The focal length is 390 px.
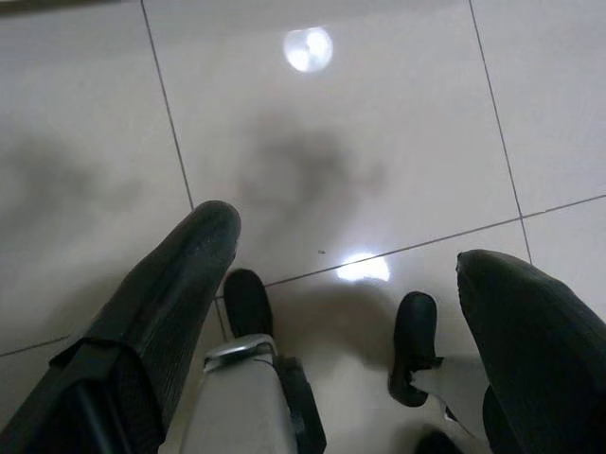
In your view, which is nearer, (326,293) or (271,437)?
(271,437)

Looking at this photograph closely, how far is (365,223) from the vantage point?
0.654 meters

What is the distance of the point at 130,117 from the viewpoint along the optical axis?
61.4 centimetres

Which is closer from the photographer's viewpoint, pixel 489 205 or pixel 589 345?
pixel 589 345

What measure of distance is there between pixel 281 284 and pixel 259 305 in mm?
52

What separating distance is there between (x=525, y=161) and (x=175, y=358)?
2.577 ft

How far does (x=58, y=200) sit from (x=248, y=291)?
0.333m

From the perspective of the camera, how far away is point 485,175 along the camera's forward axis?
686mm

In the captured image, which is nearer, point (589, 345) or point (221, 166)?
point (589, 345)

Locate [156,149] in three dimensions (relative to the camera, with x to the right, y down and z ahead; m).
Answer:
(-0.238, -0.125, 0.619)

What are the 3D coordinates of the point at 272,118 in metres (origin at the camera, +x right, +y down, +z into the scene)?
(-0.052, -0.181, 0.640)

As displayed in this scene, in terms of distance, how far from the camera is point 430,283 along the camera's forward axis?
679 mm

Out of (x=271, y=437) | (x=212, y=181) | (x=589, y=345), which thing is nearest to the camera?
(x=589, y=345)

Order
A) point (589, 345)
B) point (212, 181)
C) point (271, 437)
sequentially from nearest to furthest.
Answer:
point (589, 345) < point (271, 437) < point (212, 181)

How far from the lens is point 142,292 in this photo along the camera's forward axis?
0.066m

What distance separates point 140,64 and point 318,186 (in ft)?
1.150

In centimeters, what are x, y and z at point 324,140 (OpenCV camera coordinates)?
(3.5, -14.7, 65.0)

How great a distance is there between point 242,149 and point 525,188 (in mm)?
522

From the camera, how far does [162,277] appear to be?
0.229 feet

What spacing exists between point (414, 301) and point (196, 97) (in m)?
0.505

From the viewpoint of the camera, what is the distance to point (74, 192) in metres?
0.604

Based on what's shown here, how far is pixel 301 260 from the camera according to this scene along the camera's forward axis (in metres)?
0.640

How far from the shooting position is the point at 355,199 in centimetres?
65.4
